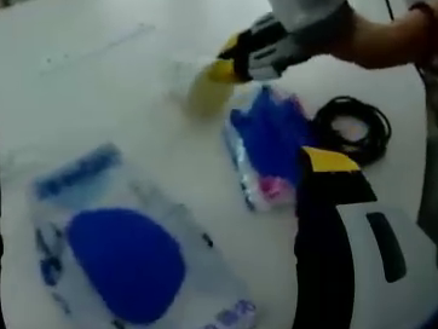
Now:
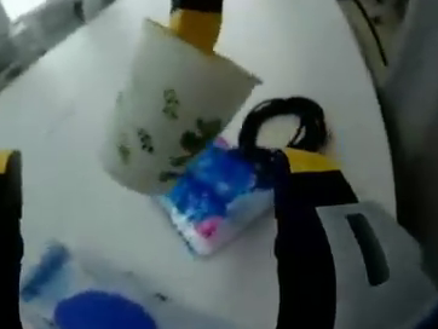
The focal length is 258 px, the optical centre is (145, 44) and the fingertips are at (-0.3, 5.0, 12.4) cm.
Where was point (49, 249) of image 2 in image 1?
[98, 148]
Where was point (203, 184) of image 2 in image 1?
[273, 145]
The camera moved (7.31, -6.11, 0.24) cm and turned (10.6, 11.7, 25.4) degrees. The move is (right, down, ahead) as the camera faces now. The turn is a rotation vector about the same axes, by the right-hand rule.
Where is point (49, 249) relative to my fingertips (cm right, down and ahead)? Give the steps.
In image 1: (98, 148)
Lens distortion: too large to triangulate
Depth ≈ 19.3 cm
Right of the camera ≈ -10.3 cm
Down from the camera ≈ 21.8 cm
Offset = (right, down, depth) − fingertips = (-10.3, 21.8, 19.3) − (-0.3, 5.0, 12.4) = (-10.0, 16.8, 6.9) cm
If I closed now, would that point be between the fingertips? no
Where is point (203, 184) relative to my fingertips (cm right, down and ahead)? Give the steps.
In image 1: (273, 145)
Lens distortion: too large to triangulate
Depth ≈ 22.7 cm
Right of the camera ≈ 5.8 cm
Down from the camera ≈ 14.1 cm
Offset = (right, down, depth) − fingertips = (5.8, 14.1, 22.7) − (-0.3, 5.0, 12.4) = (6.1, 9.1, 10.3) cm
If I closed now, would that point be between the fingertips? no
